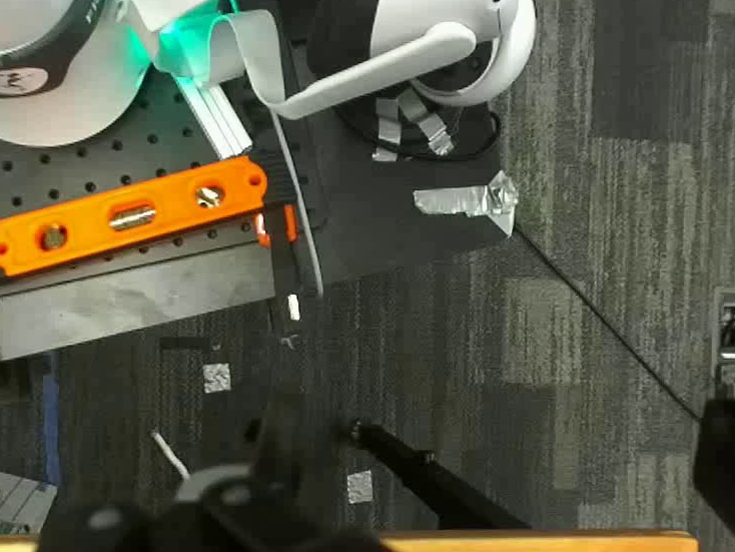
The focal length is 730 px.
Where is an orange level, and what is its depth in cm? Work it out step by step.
Pixel: (160, 207)
Opposite edges: (119, 189), (133, 244)
Size in the image = sqrt((133 - 119)^2 + (244 - 189)^2) = 57 px
Real size: about 4.1 cm
Distance from the camera = focal length * real size / size in the image = 730 * 4.1 / 57 = 52.5 cm
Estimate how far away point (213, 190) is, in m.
0.540
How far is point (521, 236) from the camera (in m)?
1.493
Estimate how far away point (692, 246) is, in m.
1.564
